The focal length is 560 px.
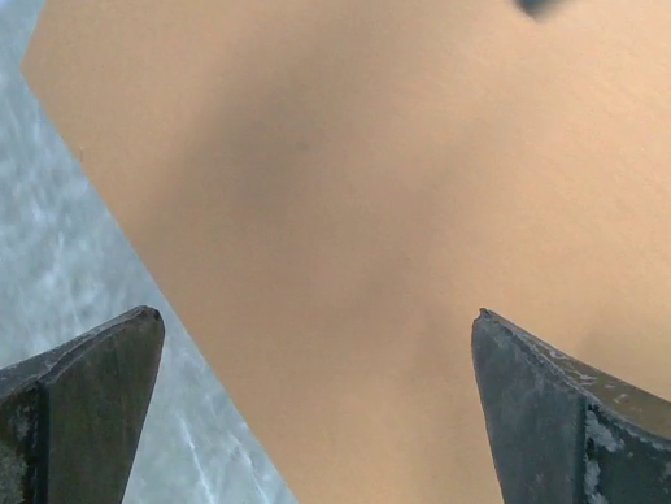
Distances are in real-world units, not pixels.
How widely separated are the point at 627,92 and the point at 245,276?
0.204 m

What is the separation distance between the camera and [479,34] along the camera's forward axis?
218mm

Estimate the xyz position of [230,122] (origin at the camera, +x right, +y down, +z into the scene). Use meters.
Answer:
(-0.056, -0.069, 0.301)

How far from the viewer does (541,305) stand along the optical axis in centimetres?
22.7

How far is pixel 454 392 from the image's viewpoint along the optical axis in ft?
0.836

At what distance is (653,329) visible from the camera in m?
0.205

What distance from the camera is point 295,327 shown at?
0.981 feet

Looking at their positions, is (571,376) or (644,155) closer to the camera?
(571,376)

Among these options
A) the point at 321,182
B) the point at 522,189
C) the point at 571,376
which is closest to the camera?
the point at 571,376

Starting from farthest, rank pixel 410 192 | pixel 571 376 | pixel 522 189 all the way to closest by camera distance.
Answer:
pixel 410 192 > pixel 522 189 > pixel 571 376

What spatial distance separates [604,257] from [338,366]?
139mm

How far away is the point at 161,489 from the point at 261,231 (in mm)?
231

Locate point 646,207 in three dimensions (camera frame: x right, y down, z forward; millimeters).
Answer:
(111, -16, 199)

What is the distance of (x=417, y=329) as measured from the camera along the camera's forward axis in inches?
10.19

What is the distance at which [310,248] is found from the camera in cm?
28.4

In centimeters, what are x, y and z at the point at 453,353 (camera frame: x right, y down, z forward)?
(5.3, 4.6, 25.1)

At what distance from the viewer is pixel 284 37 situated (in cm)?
27.2

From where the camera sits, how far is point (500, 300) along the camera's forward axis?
23.5 cm

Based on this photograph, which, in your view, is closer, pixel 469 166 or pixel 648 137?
pixel 648 137

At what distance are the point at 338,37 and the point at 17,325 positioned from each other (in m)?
0.360

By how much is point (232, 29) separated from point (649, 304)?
233mm

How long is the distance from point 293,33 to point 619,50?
145mm

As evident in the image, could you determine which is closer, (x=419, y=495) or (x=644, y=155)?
(x=644, y=155)
